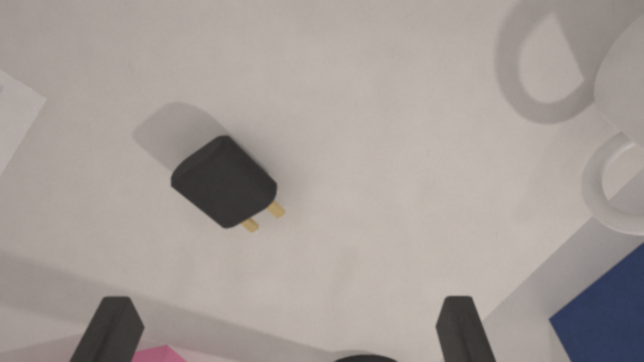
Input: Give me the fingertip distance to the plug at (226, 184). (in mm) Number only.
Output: 98
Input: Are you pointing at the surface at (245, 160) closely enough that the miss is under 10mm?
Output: no
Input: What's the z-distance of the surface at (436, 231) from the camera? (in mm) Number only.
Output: 274
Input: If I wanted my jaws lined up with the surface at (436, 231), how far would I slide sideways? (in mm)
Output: right by 94
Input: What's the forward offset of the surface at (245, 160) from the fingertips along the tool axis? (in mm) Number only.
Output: 98
